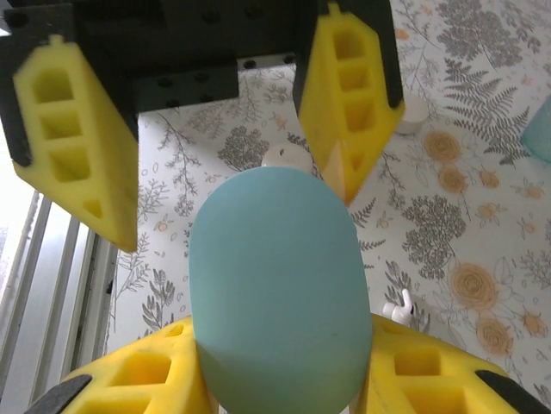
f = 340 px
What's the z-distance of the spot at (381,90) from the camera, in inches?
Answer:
4.3
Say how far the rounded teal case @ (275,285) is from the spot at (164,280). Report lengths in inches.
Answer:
9.3
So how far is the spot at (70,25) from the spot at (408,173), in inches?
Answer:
12.2
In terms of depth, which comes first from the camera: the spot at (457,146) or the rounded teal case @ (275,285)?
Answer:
rounded teal case @ (275,285)
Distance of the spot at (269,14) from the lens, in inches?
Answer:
5.0
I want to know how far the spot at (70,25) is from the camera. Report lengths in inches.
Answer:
3.9
